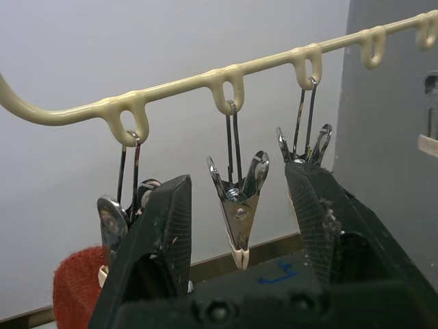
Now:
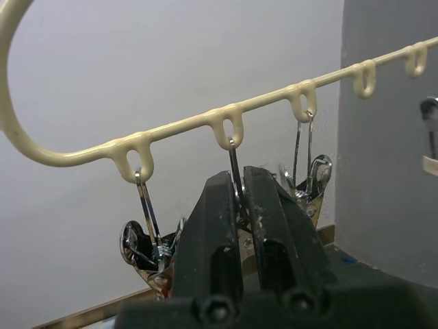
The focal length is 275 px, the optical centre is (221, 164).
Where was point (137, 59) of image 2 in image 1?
[136, 42]
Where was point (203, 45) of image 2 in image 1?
[206, 31]
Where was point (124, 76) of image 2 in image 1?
[123, 59]
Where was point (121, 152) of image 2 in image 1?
[114, 112]
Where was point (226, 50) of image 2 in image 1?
[229, 37]
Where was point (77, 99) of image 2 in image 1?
[73, 80]
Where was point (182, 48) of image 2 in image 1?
[184, 32]
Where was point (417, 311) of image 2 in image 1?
on the gripper
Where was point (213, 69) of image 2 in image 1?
[215, 56]
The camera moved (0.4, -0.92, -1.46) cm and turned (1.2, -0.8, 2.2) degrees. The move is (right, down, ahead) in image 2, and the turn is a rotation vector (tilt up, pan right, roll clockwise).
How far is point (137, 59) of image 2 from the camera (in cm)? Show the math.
Match in image 1: (136, 42)
Lens distortion: small
Without the rotation = (136, 42) rotated by (-1.2, 0.8, -2.2) degrees = (136, 53)
Disparity in y = 53 − 59 = -6 px, too small to triangulate
Depth ≈ 61.1 cm
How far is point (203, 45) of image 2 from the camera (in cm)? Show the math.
Match in image 1: (206, 31)
Lens distortion: small
Without the rotation = (206, 31) rotated by (-1.2, 0.8, -2.2) degrees = (205, 39)
Disparity in y = 39 − 45 = -6 px, too small to triangulate
Depth ≈ 64.0 cm
